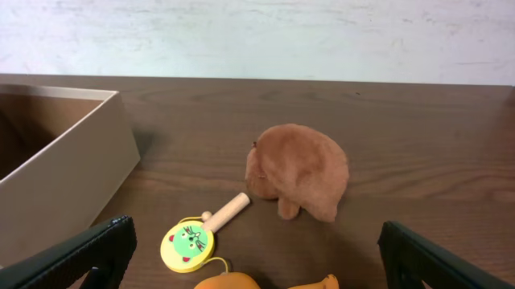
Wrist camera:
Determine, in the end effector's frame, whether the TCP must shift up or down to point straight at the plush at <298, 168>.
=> It's down in the gripper's frame.
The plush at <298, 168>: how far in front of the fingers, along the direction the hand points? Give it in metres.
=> The plush at <298, 168> is 0.142 m ahead.
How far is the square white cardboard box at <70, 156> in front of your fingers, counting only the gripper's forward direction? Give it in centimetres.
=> 13.6 cm from the fingertips.
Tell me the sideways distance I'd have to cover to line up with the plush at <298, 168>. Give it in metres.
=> Estimate: 0.039 m to the right.
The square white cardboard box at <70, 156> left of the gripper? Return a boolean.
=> true
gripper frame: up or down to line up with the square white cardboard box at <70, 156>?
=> Move down.
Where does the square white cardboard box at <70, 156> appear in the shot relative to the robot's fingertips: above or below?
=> The square white cardboard box at <70, 156> appears above the robot's fingertips in the shot.
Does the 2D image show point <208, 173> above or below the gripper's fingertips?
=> In the 2D image, point <208, 173> is above the gripper's fingertips.
